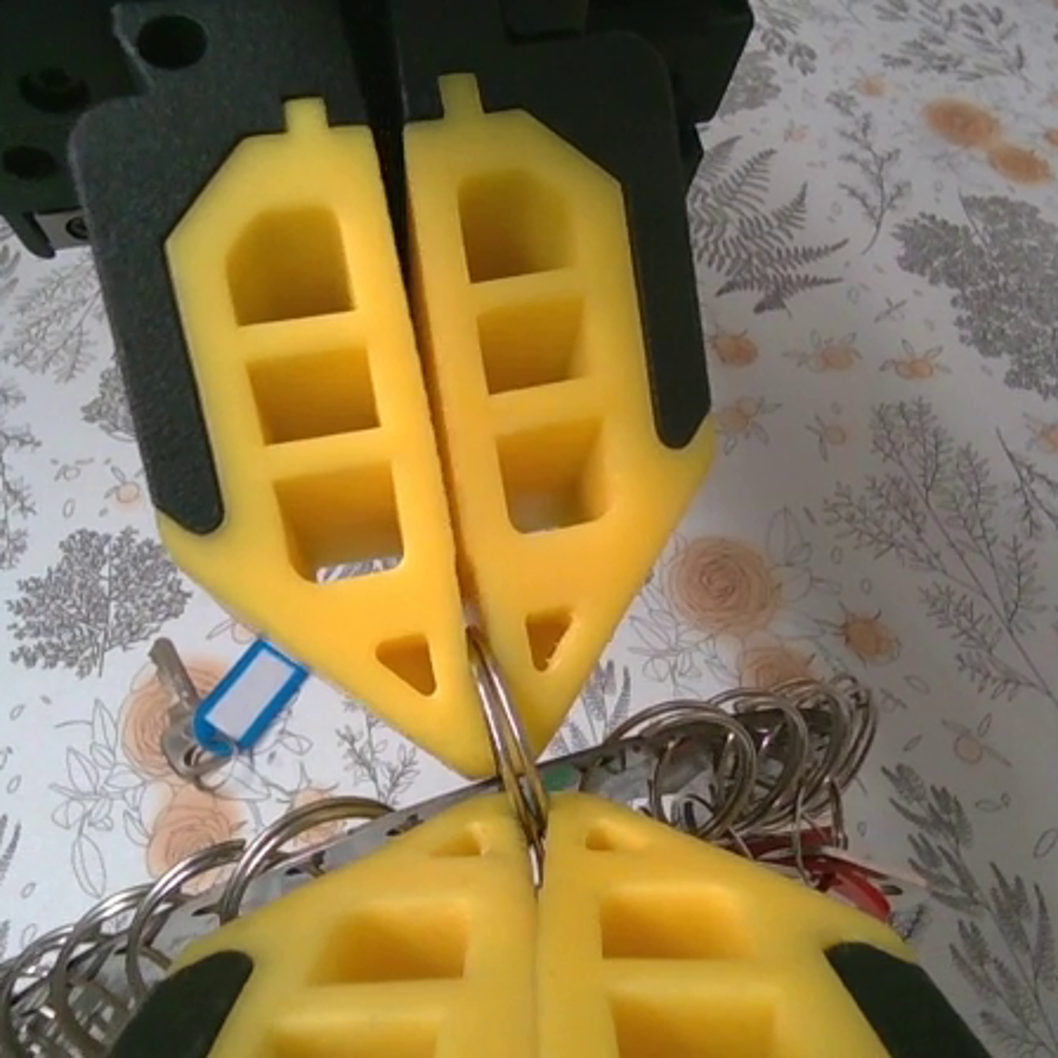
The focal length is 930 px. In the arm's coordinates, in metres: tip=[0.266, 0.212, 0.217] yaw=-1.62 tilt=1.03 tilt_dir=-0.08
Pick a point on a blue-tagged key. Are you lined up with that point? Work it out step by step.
Blue-tagged key: at (237, 707)
Spot straight below the gripper: (496, 1014)
Offset right in the image ≈ -0.087 m
Offset up in the image ≈ 0.091 m
Image right, in the arm's axes = (cos(yaw), sin(yaw)) = (cos(-1.62), sin(-1.62)) = (-0.049, -0.999)
Image up, in the arm's axes = (-sin(yaw), cos(yaw)) = (0.999, -0.049)
Move = offset right × image right + offset up × image up = -0.087 × (-0.049, -0.999) + 0.091 × (0.999, -0.049) = (0.095, 0.082) m
Goal = tip + move = (0.266, 0.212) + (0.095, 0.082) = (0.361, 0.294) m
Length of the move = √(0.095² + 0.082²) = 0.125 m
Lined up (within 0.02 m)? 0.125 ≥ 0.02, so no
